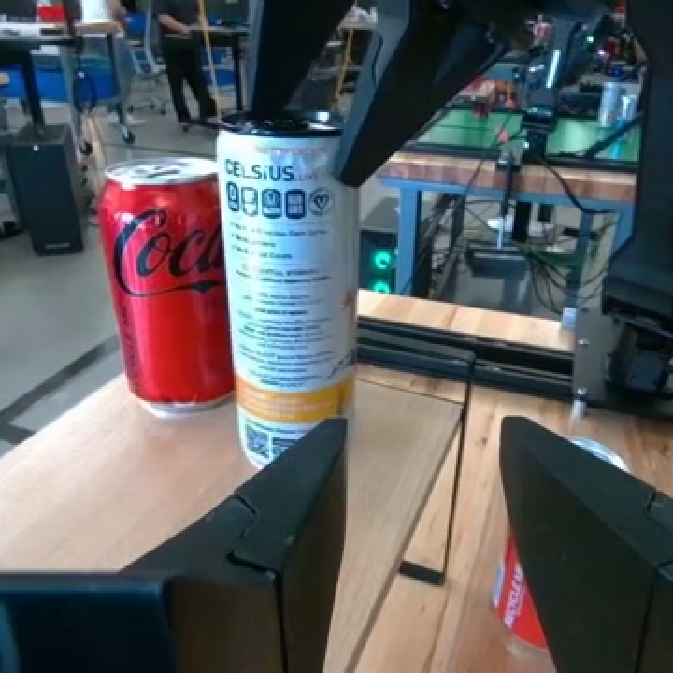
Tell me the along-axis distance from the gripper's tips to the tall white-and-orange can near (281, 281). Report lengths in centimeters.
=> 12.9 cm.
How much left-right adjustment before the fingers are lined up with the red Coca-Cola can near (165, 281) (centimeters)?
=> 11.1 cm to the left.
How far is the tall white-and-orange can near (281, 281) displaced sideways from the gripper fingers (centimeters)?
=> 4.6 cm to the left.
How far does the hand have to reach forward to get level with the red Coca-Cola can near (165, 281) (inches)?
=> 7.3 in.
